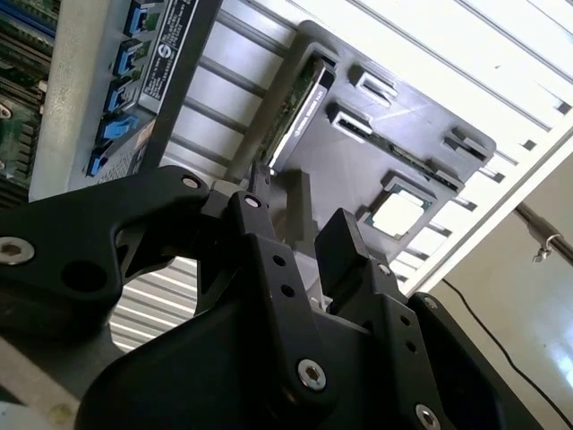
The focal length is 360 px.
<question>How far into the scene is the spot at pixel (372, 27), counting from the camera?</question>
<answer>About 0.290 m</answer>
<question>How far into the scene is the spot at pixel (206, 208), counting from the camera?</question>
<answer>About 0.109 m</answer>
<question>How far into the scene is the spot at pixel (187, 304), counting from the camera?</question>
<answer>About 0.466 m</answer>
